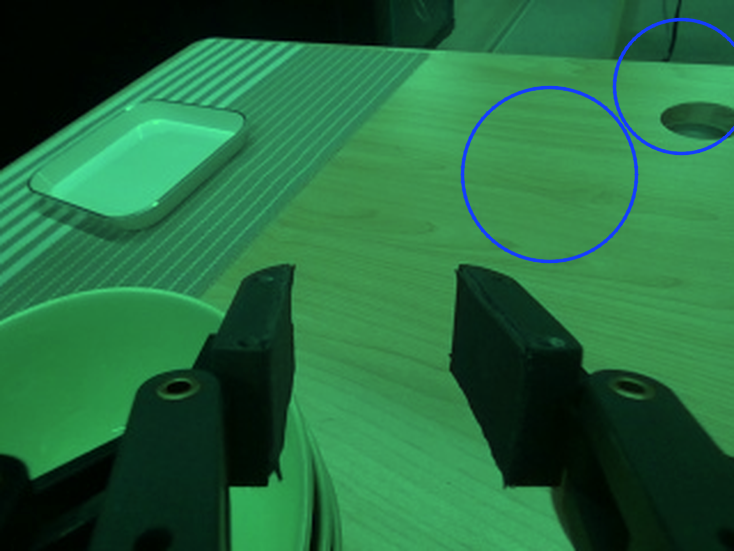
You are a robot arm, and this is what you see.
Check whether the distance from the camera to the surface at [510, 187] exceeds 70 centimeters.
No.

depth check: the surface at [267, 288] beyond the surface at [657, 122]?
No.

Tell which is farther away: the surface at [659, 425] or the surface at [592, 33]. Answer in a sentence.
As for the surface at [659, 425] and the surface at [592, 33], the farther away is the surface at [592, 33].

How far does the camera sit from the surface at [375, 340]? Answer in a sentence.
The surface at [375, 340] is at a depth of 26.3 centimeters.

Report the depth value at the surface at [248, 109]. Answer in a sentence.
The z-distance from the camera to the surface at [248, 109] is 46.6 centimeters.

